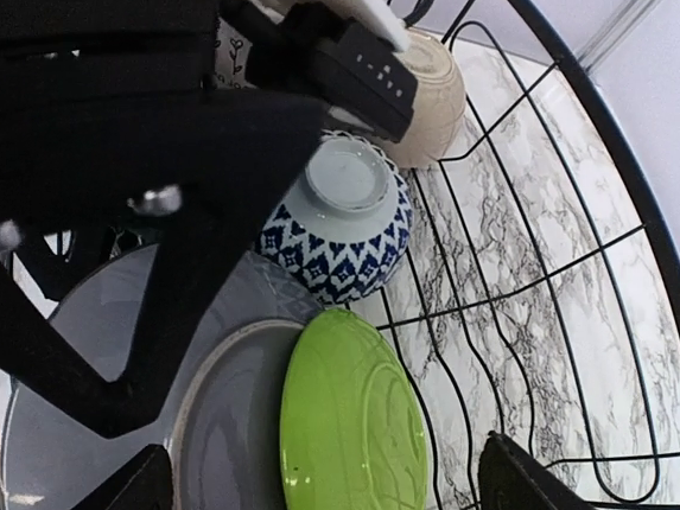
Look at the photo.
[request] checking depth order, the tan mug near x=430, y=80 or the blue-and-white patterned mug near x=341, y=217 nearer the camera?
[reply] The blue-and-white patterned mug
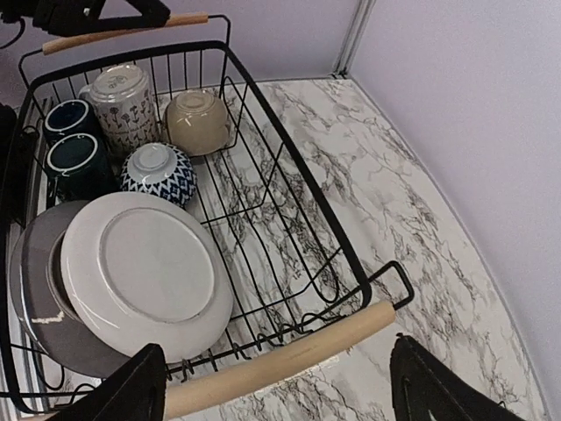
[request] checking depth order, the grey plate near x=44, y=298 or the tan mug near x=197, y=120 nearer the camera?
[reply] The grey plate
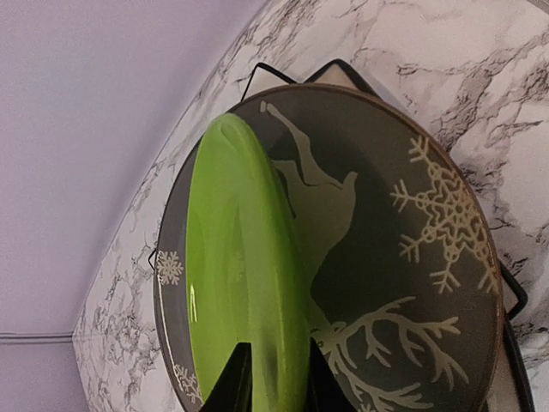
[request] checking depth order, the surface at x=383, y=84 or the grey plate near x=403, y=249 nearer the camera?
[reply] The grey plate near x=403, y=249
